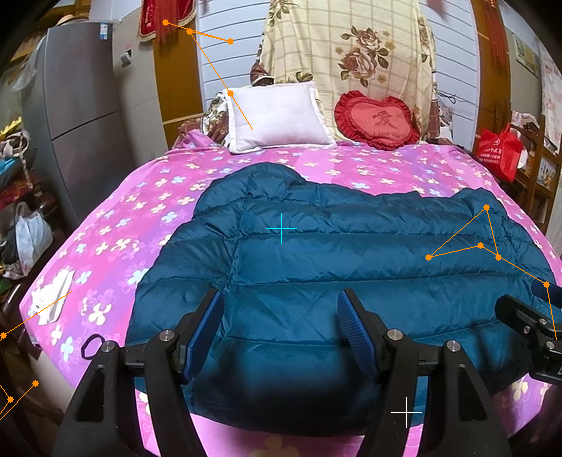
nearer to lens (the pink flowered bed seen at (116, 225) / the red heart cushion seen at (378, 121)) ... the pink flowered bed
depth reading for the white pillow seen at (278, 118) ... 75.0 cm
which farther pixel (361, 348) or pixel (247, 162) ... pixel (247, 162)
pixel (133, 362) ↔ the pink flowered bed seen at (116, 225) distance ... 49.5 cm
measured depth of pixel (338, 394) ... 10.4 cm
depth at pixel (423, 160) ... 67.9 cm
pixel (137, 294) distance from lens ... 15.1 cm
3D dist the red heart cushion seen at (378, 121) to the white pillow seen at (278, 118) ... 50.3 cm
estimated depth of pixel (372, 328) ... 8.1 cm
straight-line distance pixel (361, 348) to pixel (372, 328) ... 1.0 cm
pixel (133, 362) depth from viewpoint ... 6.0 cm
